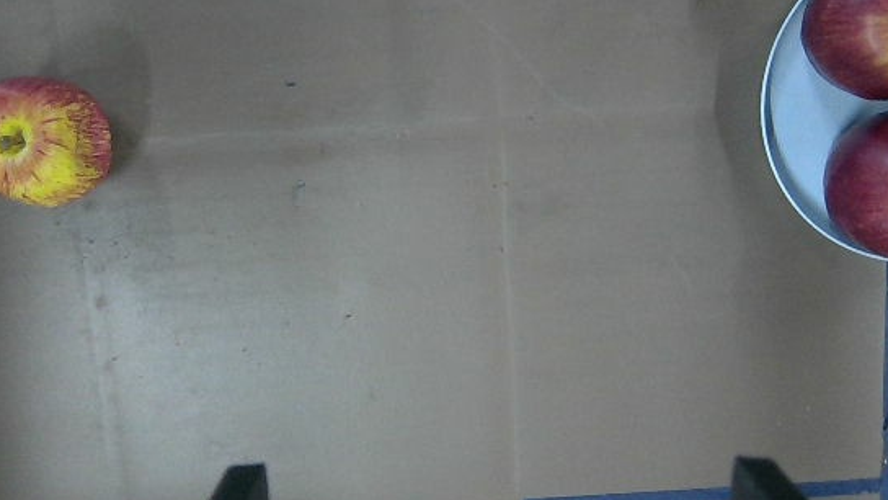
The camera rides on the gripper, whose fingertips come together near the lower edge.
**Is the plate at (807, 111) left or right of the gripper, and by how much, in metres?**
Right by 0.194 metres

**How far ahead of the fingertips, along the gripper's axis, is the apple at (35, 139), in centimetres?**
22.5 centimetres

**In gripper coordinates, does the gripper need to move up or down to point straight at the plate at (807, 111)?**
Up

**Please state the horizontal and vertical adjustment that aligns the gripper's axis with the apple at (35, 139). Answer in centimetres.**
Left by 21.6 centimetres, up by 6.9 centimetres

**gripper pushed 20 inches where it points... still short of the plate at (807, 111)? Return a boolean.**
False

